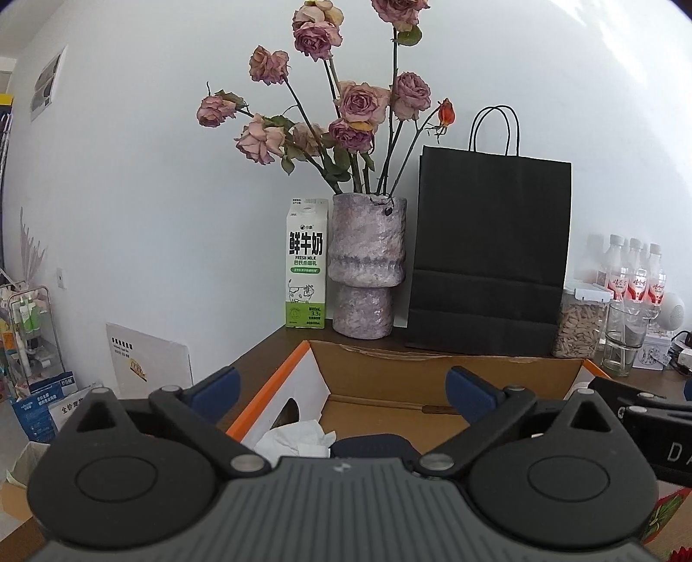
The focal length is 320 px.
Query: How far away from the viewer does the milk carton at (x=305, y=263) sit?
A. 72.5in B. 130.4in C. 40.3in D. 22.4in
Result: D. 22.4in
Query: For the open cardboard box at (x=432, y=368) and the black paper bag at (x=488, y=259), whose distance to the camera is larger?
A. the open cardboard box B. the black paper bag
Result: B. the black paper bag
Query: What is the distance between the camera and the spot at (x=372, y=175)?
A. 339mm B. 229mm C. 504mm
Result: C. 504mm
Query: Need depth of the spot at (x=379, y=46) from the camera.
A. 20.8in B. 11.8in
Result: A. 20.8in
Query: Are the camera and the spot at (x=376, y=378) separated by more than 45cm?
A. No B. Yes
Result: A. No
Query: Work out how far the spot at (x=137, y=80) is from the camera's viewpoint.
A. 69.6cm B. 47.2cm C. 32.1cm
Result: A. 69.6cm
